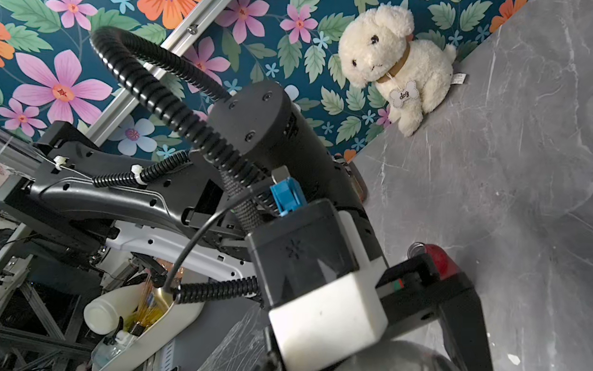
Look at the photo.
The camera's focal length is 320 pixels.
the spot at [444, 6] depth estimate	0.634 meters.
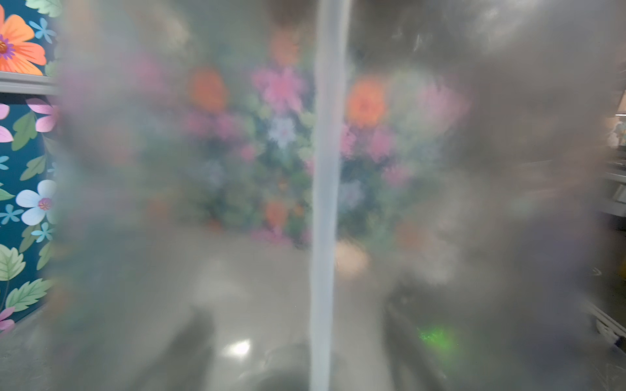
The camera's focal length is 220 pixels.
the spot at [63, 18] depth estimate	0.453 meters.
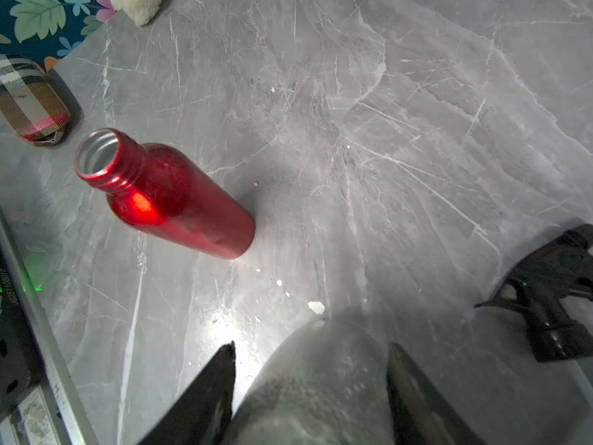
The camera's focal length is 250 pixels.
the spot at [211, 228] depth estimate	0.171 meters.
